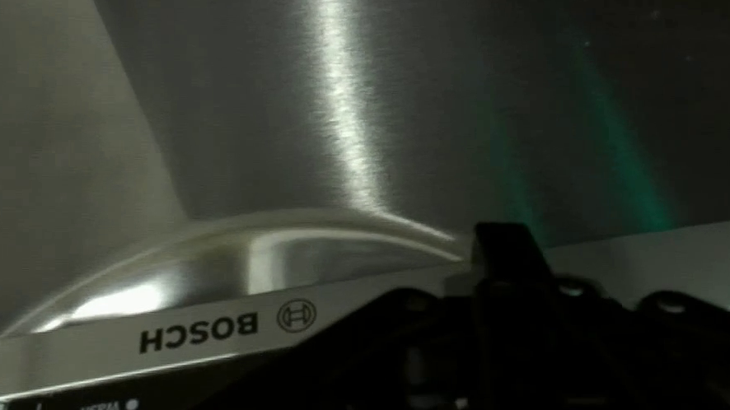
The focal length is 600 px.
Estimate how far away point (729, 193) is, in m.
0.227
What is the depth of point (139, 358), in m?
0.171
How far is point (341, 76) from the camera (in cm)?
30.0
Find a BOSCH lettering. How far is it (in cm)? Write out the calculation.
Pixel: (174, 336)
Opposite edges: (140, 342), (257, 322)
Size in the image = √((257 − 140)² + (342 − 322)²) = 119 px
Real size ≈ 3.4 cm
Distance from the camera = focal length × real size / size in the image = 600 × 3.4 / 119 = 17.1 cm
